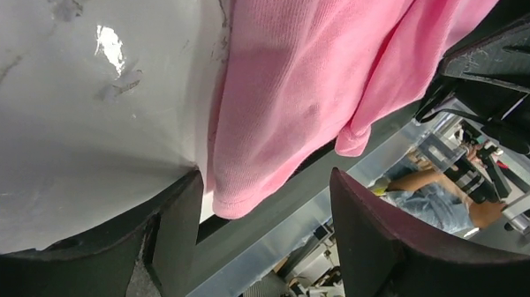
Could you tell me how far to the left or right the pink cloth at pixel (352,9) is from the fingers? Right by 0.031m.
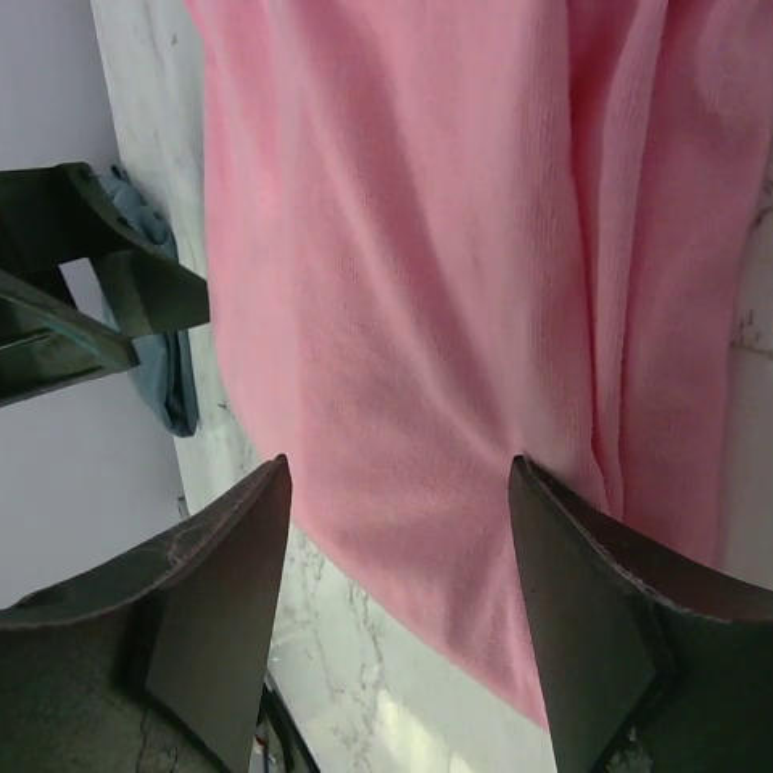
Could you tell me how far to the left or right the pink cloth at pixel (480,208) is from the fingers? Right by 0.017m.
